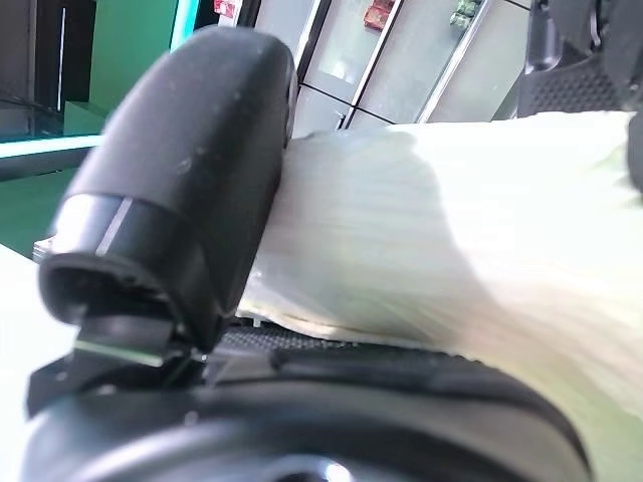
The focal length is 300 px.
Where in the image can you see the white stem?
[452, 230]

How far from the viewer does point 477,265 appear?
0.076m
